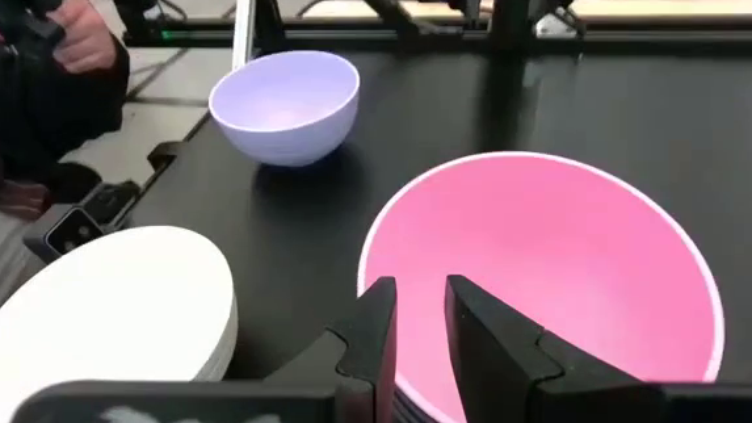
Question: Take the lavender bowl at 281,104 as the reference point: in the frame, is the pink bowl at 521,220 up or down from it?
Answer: Down.

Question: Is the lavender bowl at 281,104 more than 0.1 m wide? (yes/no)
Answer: Yes.

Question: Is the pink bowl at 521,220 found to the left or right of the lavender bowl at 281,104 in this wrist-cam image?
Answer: Right.

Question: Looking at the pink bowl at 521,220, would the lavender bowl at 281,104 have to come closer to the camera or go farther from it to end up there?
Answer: Closer.

